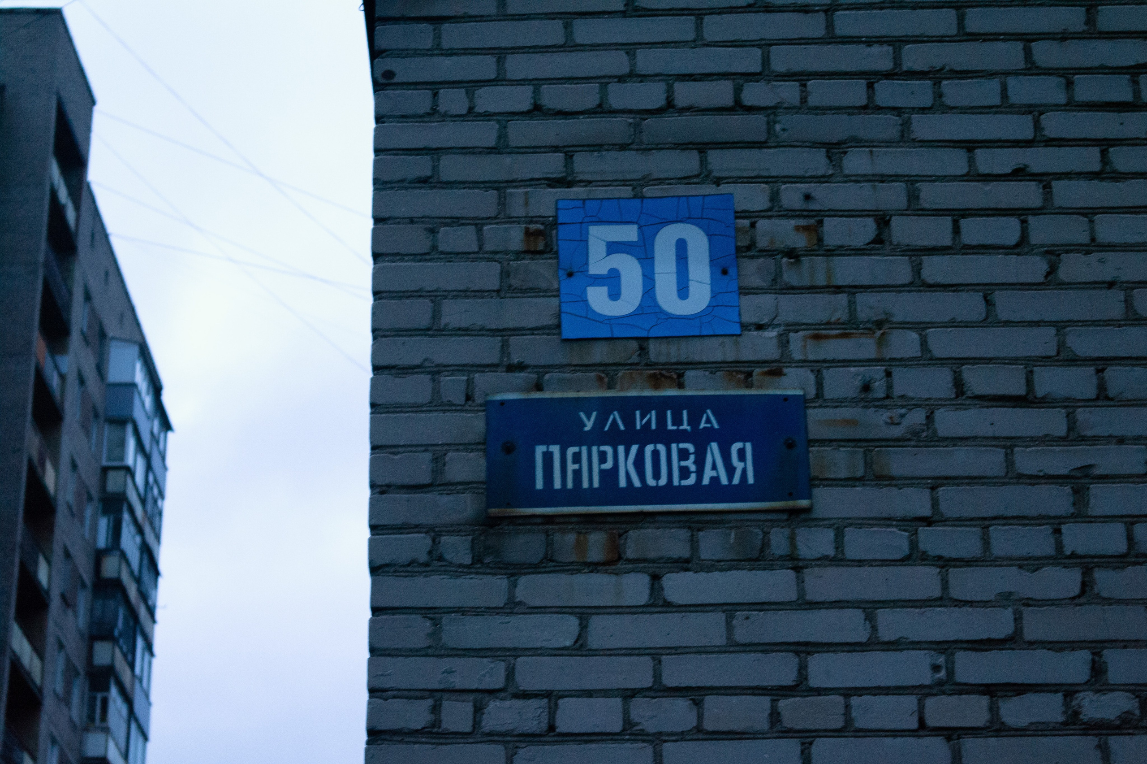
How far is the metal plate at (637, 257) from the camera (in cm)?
472.1
